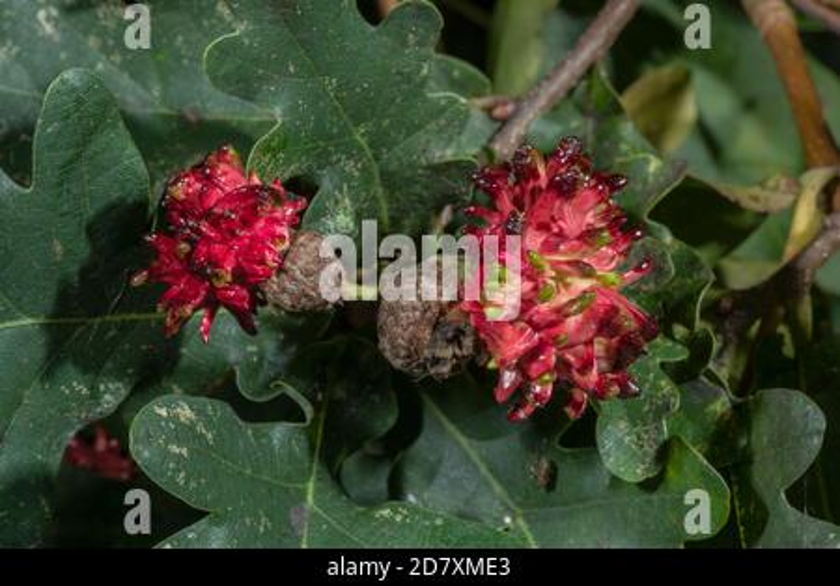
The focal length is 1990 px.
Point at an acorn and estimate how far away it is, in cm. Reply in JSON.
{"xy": [426, 336], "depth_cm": 28.5}
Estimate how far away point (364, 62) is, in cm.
30.5
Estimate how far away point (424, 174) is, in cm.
31.4
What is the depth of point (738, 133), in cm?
40.6
